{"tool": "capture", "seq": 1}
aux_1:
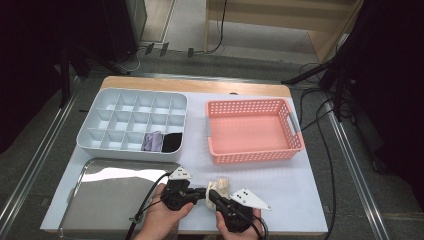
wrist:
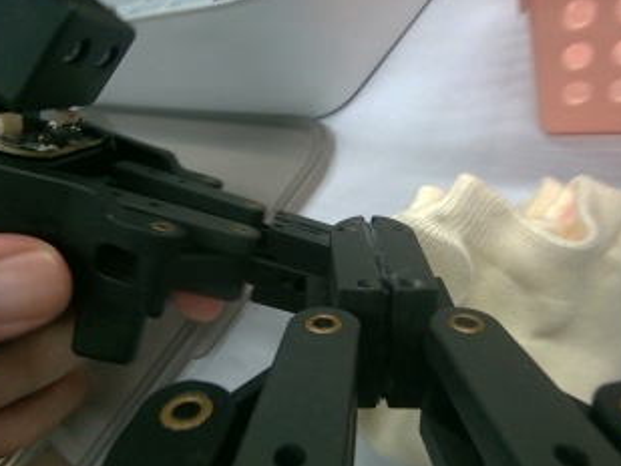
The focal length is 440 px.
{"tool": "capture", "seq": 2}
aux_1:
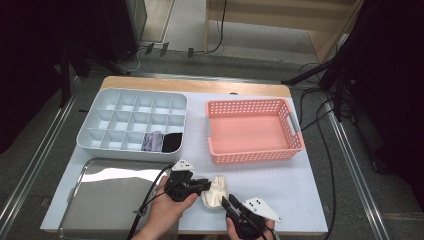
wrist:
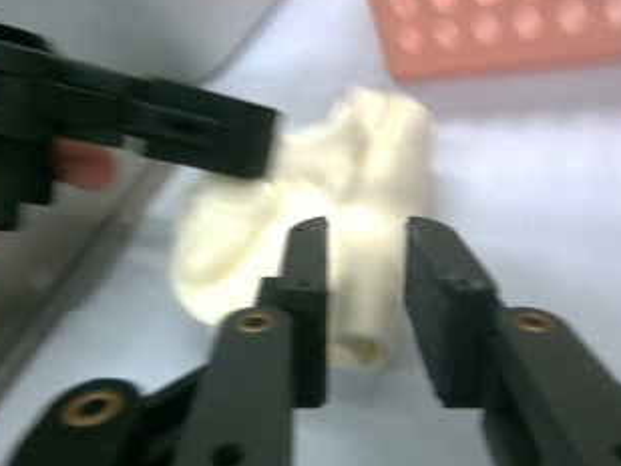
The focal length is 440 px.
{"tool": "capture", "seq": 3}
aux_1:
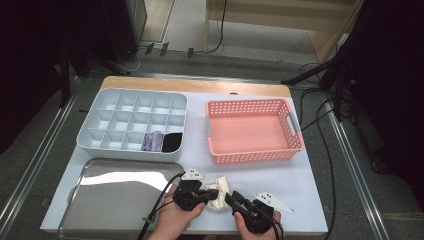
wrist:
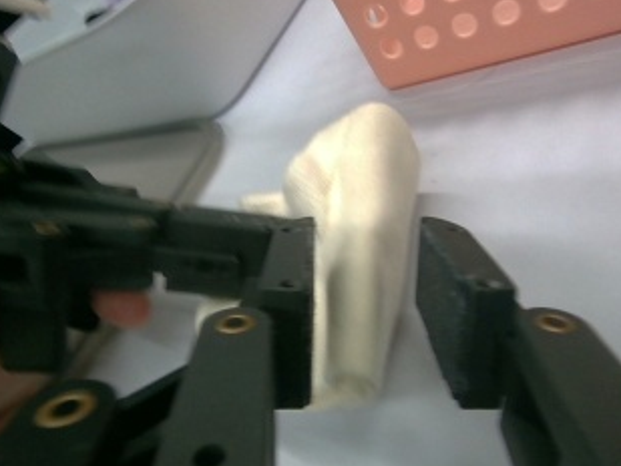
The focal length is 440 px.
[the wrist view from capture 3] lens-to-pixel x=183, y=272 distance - 125 millimeters
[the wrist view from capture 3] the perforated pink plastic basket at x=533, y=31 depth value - 154 millimeters
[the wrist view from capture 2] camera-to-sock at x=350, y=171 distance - 126 millimeters
